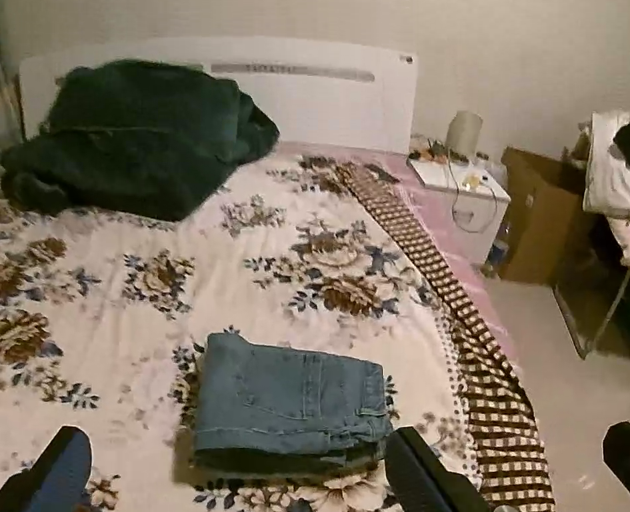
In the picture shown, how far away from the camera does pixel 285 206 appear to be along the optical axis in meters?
1.256

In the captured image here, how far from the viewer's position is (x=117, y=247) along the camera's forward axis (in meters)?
0.974

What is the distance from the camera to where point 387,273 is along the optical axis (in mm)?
1033

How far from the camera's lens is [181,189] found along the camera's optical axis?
1159mm

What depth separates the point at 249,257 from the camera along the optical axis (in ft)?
3.314

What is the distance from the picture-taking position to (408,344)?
832 mm

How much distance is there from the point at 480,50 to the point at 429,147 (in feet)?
1.867

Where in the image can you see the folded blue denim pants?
(290,407)

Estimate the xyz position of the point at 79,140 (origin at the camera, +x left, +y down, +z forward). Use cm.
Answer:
(73.6, -40.9, 111.8)

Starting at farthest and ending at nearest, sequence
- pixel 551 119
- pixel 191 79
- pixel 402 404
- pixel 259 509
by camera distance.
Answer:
1. pixel 551 119
2. pixel 191 79
3. pixel 402 404
4. pixel 259 509

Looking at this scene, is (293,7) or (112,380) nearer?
(112,380)

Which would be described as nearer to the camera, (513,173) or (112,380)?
(112,380)

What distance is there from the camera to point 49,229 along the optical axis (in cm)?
100.4

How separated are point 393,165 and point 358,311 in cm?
103.8

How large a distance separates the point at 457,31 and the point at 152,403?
1.871 m

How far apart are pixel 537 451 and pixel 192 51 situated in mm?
1673

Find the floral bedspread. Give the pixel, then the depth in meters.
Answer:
(73,290), 0.816 meters

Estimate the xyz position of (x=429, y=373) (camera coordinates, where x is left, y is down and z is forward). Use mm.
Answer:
(-237, 225, 769)

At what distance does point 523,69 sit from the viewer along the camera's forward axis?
168.4 centimetres
